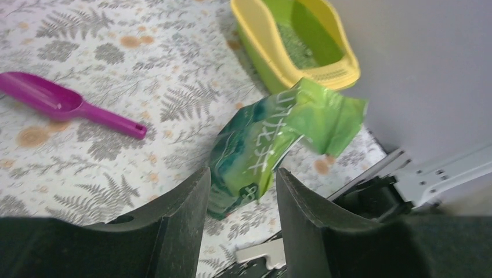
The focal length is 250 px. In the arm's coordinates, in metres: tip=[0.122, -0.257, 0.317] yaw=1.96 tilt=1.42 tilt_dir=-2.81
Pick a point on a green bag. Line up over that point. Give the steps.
Green bag: at (308, 113)
Where the gripper would land: (178, 246)
Offset right in the image: about 0.137 m
Offset up in the image: about 0.160 m
Image right, in the arm's axes = (cos(yaw), sin(yaw)) = (cos(1.96), sin(1.96)) = (-0.379, 0.925)
Image up, in the arm's axes = (-sin(yaw), cos(yaw)) = (-0.925, -0.379)
Move = offset right * image right + offset up * image up = 0.137 * (-0.379, 0.925) + 0.160 * (-0.925, -0.379) = (-0.200, 0.066) m
New position = tip + move = (0.122, -0.257) + (-0.200, 0.066) = (-0.078, -0.191) m
Distance to move = sqrt((-0.200)^2 + 0.066^2) = 0.211 m
Lined up before moving (within 0.02 m)? 0.211 >= 0.02, so no
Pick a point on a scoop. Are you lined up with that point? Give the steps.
Scoop: at (53, 99)
Where the gripper would land: (178, 246)
Offset right in the image: about -0.237 m
Offset up in the image: about 0.207 m
Image right, in the arm's axes = (cos(yaw), sin(yaw)) = (cos(1.96), sin(1.96)) = (-0.379, 0.925)
Image up, in the arm's axes = (-sin(yaw), cos(yaw)) = (-0.925, -0.379)
Move = offset right * image right + offset up * image up = -0.237 * (-0.379, 0.925) + 0.207 * (-0.925, -0.379) = (-0.102, -0.298) m
New position = tip + move = (0.122, -0.257) + (-0.102, -0.298) = (0.020, -0.555) m
Distance to move = sqrt((-0.102)^2 + (-0.298)^2) = 0.315 m
Lined up (within 0.02 m)? 0.315 >= 0.02, so no
